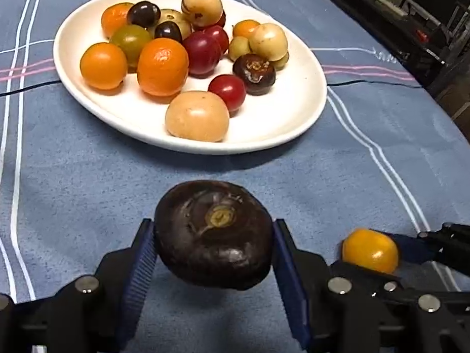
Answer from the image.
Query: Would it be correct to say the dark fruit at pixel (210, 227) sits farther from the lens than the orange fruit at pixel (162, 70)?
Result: no
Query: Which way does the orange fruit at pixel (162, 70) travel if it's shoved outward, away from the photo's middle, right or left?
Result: left
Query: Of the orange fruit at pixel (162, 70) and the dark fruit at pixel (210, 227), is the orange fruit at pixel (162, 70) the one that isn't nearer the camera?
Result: yes
